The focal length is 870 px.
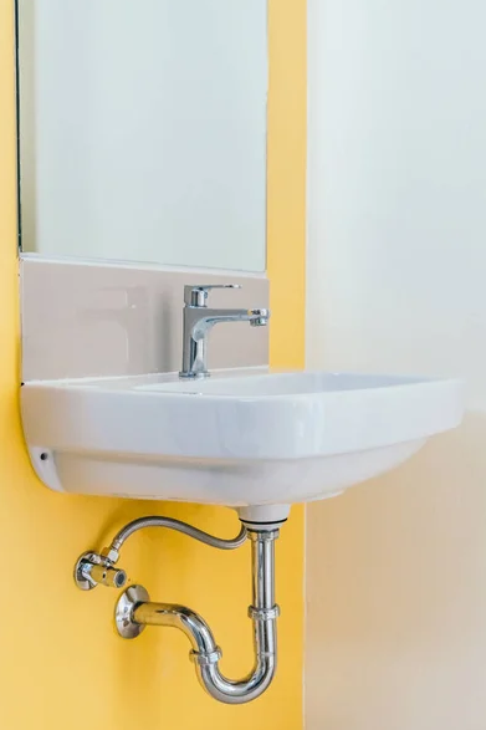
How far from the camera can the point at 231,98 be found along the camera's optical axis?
1402 millimetres

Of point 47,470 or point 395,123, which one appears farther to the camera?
point 395,123

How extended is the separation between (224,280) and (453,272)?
0.38m

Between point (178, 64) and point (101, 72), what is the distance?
20 cm

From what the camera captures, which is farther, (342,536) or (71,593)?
(342,536)

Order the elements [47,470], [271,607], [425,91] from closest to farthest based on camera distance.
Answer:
1. [47,470]
2. [271,607]
3. [425,91]

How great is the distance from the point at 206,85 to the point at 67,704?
91cm

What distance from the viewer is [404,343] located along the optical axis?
1.47 metres

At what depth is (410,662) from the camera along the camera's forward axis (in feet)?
4.86

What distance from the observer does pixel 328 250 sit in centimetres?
156

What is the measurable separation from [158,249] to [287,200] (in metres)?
0.39

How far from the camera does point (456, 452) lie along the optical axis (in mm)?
1435

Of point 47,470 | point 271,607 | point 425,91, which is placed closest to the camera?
point 47,470

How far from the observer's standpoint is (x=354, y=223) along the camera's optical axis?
1.53 m

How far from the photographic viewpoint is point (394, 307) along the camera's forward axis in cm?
149

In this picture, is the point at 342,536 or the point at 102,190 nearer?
the point at 102,190

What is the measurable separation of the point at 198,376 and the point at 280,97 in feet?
1.99

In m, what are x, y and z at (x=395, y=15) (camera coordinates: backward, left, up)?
(-1.49, -0.26, 0.60)

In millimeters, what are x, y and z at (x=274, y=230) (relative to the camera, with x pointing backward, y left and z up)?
(-1495, -53, 230)

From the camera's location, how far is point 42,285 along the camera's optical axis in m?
0.97

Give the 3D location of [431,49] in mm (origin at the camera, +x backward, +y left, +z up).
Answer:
(-1446, -314, 524)

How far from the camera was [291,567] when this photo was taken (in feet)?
5.10

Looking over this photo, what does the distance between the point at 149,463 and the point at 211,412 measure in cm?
12
